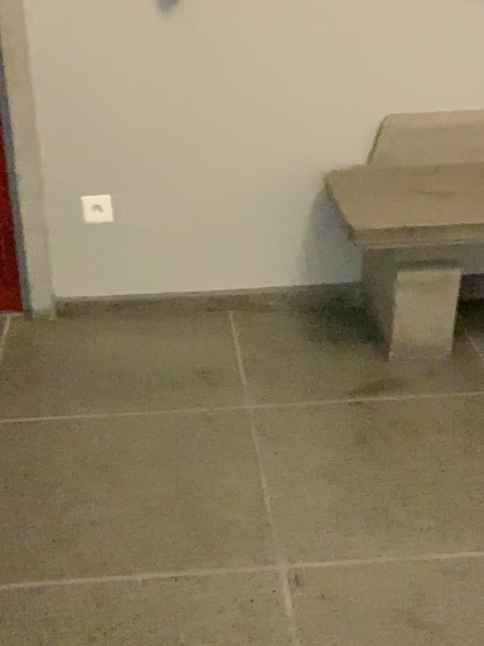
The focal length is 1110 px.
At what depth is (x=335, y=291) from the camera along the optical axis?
3.51m

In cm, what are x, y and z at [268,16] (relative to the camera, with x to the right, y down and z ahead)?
(7, -87, 313)

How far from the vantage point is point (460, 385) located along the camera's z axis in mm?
3009

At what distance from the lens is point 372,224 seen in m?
2.93

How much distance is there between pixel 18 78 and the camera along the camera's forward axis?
3134 mm

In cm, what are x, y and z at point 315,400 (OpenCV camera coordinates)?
(19, 21, 295)

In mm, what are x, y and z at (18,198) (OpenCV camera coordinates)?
(-669, -373, 3313)

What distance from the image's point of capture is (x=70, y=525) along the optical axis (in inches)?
96.3

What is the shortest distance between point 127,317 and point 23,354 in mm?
360

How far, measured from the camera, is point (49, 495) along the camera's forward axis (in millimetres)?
2560

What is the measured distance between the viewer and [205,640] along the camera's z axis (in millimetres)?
2104

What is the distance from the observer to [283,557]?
2338 millimetres

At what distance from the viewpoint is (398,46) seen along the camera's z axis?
10.5ft

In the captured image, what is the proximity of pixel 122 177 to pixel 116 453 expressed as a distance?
95cm
